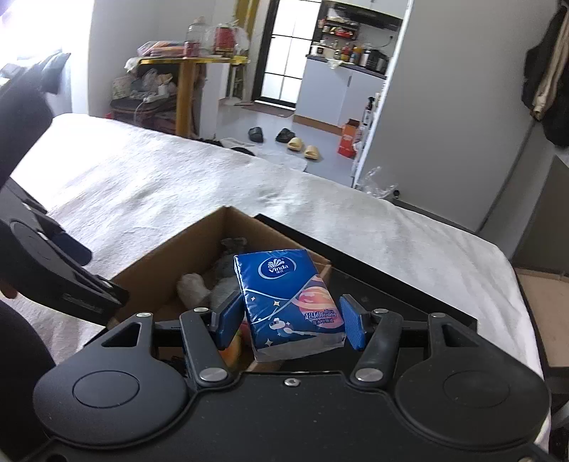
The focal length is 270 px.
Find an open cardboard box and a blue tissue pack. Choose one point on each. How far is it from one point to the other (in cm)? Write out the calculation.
Open cardboard box: at (162, 265), depth ≈ 23.7 cm
Blue tissue pack: at (289, 302), depth ≈ 11.7 cm
Difference in the image plane ≈ 12.6 cm
Depth difference = 23.7 − 11.7 = 12.0 cm
Straight-line distance = √(difference in the image plane² + depth difference²) = √(12.6² + 12.0²) = 17.4 cm
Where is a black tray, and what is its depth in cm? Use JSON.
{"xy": [409, 302], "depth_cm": 35.1}
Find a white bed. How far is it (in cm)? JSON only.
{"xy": [142, 185], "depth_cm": 47.5}
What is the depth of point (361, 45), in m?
2.062
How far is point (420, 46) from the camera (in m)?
0.954
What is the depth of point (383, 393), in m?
0.050
